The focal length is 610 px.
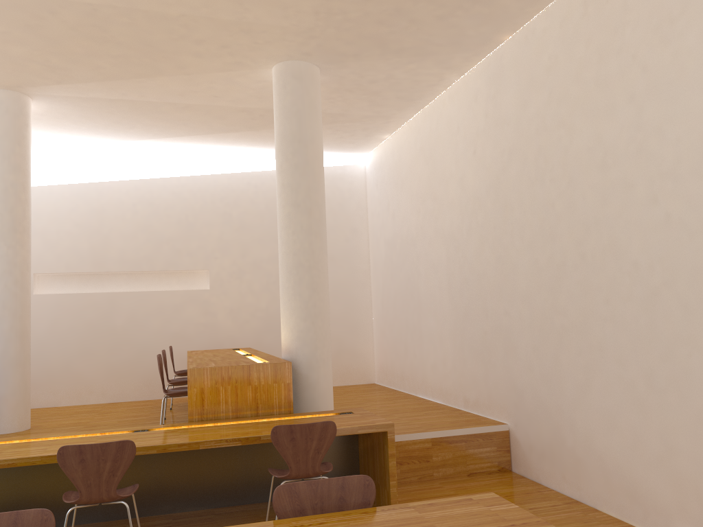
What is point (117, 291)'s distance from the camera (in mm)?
7949

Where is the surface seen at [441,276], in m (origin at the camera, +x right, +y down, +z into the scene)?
(0.93, 0.14, 6.24)

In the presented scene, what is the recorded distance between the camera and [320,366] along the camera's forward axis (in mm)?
5081

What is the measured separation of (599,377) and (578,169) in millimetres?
1362

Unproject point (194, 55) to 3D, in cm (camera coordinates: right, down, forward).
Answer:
(-133, -177, 517)

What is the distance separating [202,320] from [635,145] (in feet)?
19.4

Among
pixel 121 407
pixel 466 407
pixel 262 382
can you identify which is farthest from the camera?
pixel 121 407

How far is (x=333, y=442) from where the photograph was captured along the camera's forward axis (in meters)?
4.55

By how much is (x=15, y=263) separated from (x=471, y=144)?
4.42 m

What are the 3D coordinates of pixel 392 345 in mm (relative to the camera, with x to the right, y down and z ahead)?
(522, 1049, 7783)

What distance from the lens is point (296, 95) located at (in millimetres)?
5249

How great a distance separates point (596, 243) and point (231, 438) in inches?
102

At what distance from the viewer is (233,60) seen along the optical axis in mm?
5277

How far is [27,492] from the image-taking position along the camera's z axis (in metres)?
4.00

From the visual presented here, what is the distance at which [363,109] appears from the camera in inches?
261

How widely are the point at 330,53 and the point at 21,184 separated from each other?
3.27m

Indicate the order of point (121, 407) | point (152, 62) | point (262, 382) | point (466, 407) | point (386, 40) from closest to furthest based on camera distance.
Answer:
point (262, 382)
point (386, 40)
point (152, 62)
point (466, 407)
point (121, 407)

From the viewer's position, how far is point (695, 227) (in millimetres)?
3126

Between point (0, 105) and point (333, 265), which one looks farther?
point (333, 265)

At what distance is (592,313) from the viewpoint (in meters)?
3.92

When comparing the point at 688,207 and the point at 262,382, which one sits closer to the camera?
the point at 688,207

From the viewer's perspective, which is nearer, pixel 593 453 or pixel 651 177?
pixel 651 177

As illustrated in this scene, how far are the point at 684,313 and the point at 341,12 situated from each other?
306 centimetres
